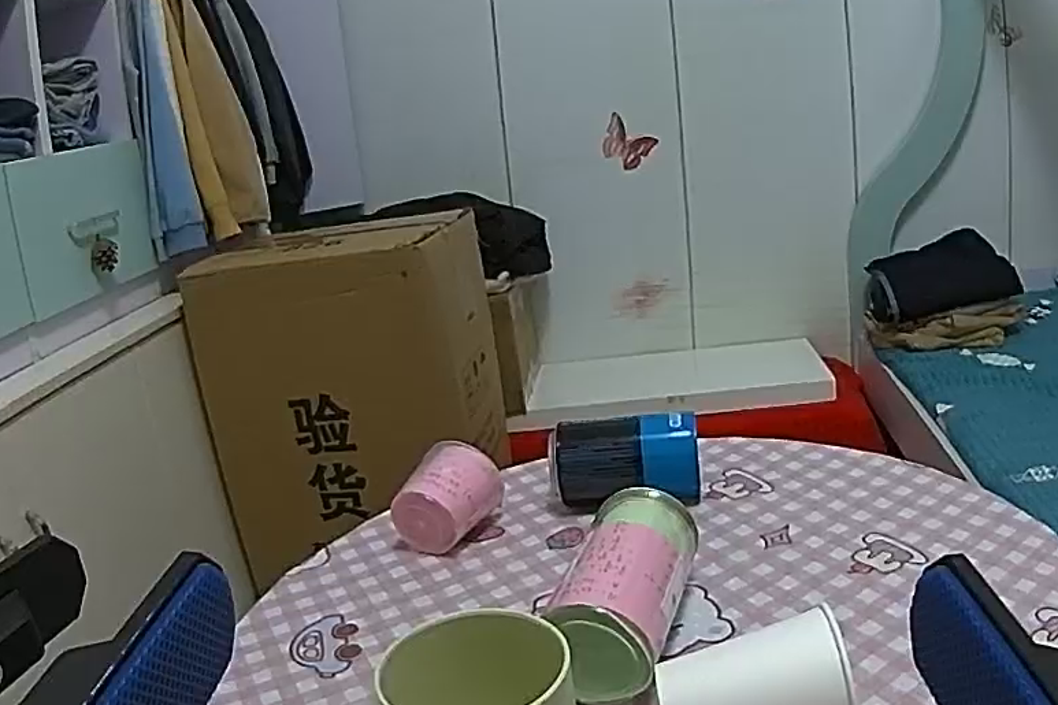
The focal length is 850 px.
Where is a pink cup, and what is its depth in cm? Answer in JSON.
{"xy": [456, 488], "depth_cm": 60.6}
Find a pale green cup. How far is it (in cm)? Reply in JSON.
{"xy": [479, 691], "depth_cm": 34.8}
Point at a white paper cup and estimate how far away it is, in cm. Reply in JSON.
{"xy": [768, 691], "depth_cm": 34.8}
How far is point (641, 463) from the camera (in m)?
0.618
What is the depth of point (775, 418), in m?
1.631
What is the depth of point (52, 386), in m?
0.974
